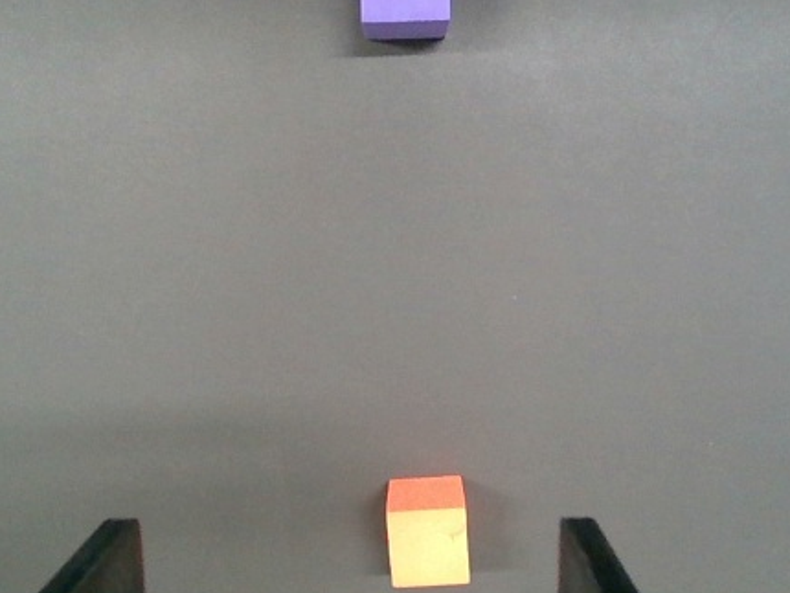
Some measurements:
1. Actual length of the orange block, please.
It comes to about 0.08 meters.
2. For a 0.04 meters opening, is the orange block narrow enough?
no
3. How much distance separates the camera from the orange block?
Depth: 0.55 meters.
